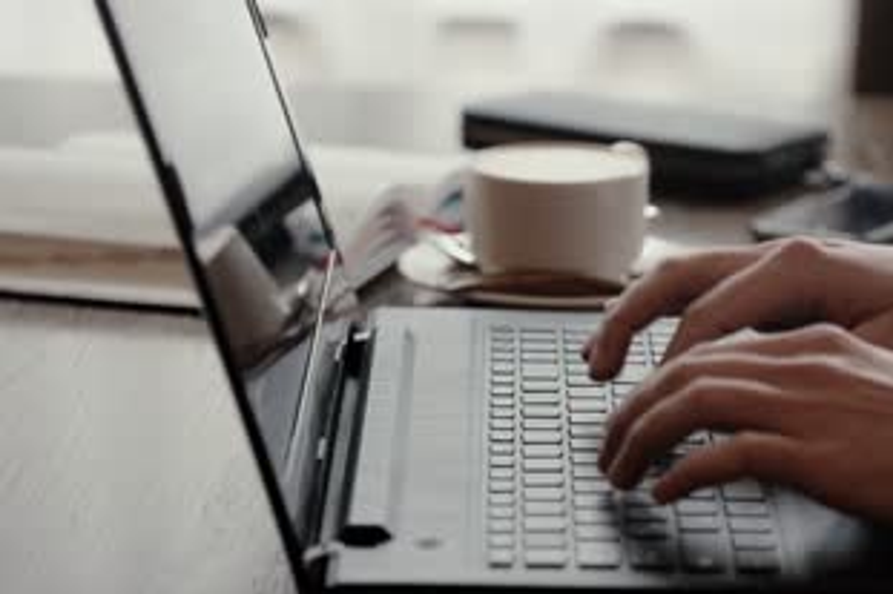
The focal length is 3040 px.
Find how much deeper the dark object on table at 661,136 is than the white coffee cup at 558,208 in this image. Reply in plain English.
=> The dark object on table at 661,136 is farther by 25 centimeters.
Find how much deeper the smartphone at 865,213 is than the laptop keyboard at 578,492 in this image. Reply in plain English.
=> The smartphone at 865,213 is farther by 44 centimeters.
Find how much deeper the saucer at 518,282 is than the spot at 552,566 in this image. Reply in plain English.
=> The saucer at 518,282 is farther by 37 centimeters.
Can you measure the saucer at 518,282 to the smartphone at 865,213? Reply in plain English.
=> Approximately 24 centimeters.
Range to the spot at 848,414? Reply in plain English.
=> About 129 centimeters.
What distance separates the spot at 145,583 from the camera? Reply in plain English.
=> The camera is 127 centimeters from the spot at 145,583.
